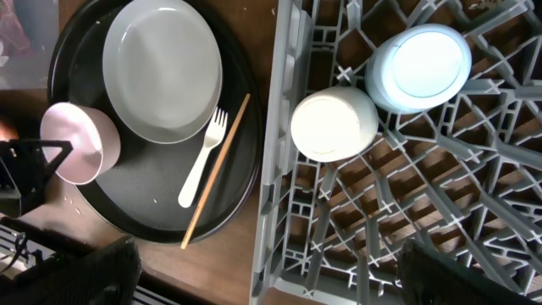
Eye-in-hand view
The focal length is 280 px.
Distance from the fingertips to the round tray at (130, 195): 415 millimeters.
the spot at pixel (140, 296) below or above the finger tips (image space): Below.
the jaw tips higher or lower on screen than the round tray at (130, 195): Lower.
